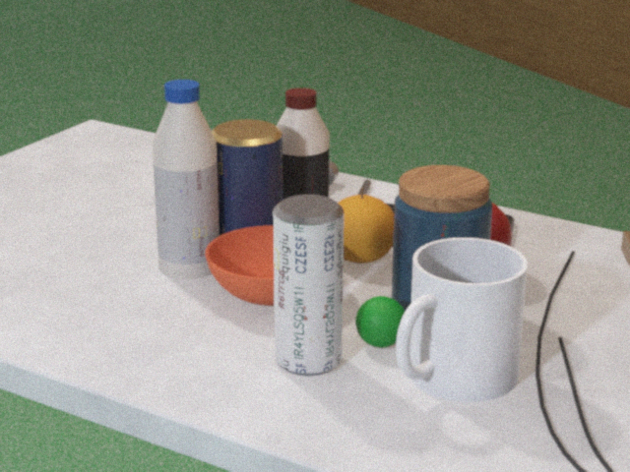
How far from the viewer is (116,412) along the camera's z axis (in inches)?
36.66

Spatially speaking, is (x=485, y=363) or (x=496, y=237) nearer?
(x=485, y=363)

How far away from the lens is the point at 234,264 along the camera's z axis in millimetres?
1110

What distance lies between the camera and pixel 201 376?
0.958m

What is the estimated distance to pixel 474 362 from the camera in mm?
910

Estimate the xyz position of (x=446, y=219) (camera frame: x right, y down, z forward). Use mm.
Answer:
(105, -13, 989)

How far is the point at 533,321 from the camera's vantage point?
1.044m

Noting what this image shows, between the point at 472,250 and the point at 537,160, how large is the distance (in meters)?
2.808

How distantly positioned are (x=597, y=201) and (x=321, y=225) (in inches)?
103.36

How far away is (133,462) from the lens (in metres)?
2.239

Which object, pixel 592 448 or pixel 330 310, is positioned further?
pixel 330 310

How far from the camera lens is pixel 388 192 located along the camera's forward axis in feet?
4.313

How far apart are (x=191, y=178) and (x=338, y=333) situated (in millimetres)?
217

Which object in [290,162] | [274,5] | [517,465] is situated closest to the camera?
[517,465]

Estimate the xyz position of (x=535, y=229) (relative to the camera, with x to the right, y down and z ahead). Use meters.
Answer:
(0.218, -0.006, 1.224)

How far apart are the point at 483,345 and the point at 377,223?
0.785ft

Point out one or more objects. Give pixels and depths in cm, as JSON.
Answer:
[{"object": "can", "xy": [248, 173], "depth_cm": 110.7}]

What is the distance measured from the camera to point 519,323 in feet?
3.020
